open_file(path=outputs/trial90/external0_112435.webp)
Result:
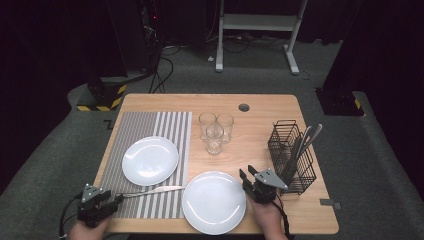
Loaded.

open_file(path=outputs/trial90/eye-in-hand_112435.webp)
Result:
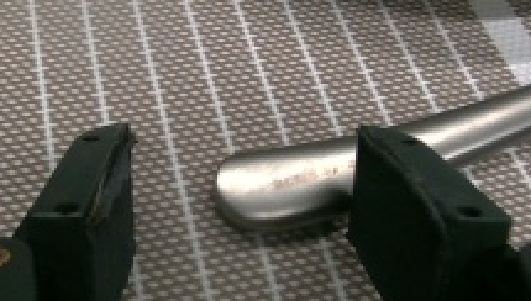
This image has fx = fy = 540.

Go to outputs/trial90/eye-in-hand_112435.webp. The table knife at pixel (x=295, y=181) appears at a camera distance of 9.8 centimetres.
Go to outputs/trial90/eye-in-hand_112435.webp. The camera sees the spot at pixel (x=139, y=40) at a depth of 12.9 centimetres.
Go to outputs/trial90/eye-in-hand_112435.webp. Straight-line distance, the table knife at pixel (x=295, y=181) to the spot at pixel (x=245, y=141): 2.7 centimetres.
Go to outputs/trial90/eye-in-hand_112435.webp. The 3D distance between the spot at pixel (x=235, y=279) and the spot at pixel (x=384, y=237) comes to 3.5 centimetres.
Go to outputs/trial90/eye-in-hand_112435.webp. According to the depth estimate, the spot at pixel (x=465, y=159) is 11.3 centimetres from the camera.
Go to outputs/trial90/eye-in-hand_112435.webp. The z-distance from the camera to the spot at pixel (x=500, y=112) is 13.2 centimetres.
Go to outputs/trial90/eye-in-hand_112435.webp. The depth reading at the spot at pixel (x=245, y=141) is 12.2 centimetres.
